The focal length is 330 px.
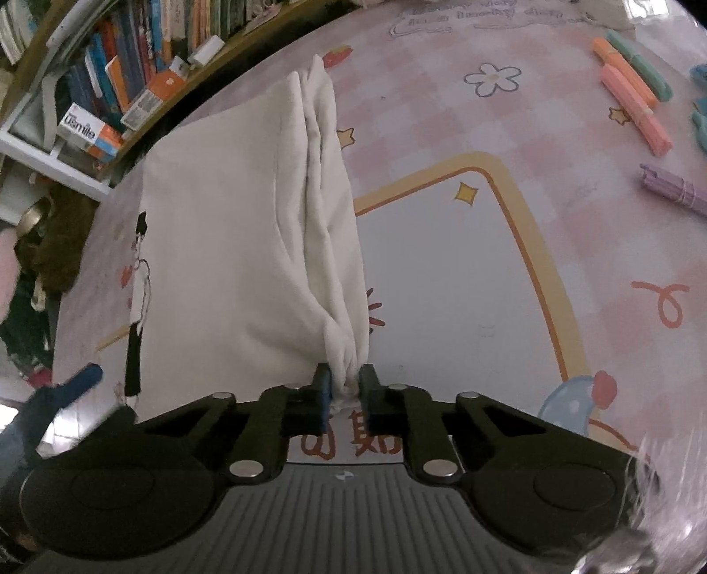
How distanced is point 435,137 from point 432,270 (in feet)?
0.303

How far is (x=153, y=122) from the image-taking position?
435mm

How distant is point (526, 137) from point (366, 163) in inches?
4.21

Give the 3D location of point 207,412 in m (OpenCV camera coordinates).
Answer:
(-0.035, 0.031, 0.078)

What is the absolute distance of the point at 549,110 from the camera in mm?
154

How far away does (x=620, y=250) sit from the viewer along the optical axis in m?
0.119

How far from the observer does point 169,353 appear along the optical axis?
218mm

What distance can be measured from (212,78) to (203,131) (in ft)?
0.699

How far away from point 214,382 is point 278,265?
0.273ft

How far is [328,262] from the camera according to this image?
161 mm

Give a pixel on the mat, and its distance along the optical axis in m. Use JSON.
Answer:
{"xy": [464, 264], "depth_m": 0.160}

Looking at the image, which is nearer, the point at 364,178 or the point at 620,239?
the point at 620,239

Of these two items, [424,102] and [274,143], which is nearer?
[424,102]

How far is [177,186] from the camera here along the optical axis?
261mm

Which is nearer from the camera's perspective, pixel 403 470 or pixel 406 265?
pixel 403 470

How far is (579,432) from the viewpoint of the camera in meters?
0.109

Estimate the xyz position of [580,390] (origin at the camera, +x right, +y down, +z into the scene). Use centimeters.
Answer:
(10.7, 4.4, 11.5)

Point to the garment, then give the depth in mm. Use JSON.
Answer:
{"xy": [229, 247], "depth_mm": 204}

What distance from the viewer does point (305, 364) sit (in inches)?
6.20
